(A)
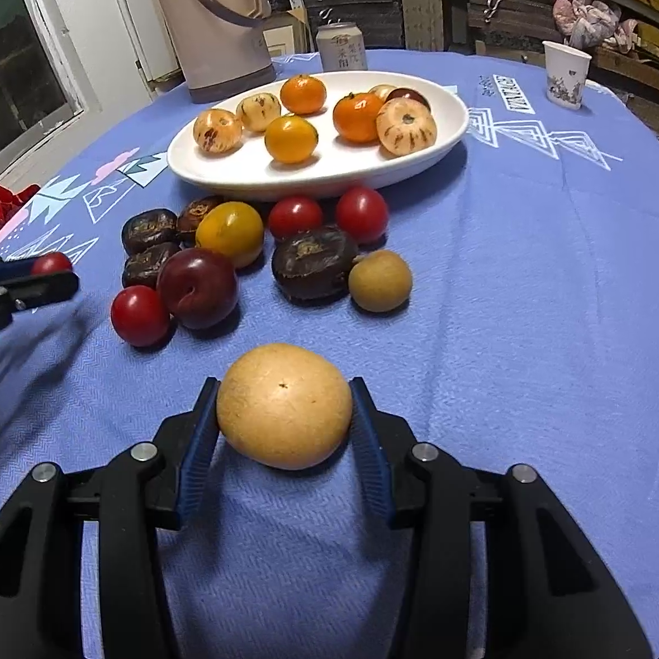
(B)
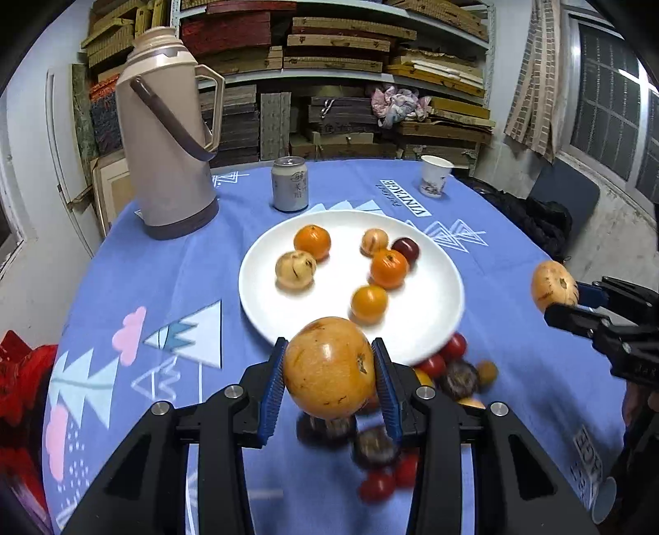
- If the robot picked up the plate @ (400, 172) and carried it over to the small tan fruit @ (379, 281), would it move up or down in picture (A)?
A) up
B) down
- B)
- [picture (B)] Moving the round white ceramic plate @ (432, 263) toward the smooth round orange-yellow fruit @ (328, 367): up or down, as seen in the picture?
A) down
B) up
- A)
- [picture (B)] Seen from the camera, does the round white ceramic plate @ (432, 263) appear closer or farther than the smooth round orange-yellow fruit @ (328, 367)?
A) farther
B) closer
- A)
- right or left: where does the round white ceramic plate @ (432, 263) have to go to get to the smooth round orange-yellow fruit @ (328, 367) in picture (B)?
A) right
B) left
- B)
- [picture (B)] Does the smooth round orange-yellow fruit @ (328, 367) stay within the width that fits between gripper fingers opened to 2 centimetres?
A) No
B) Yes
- A)
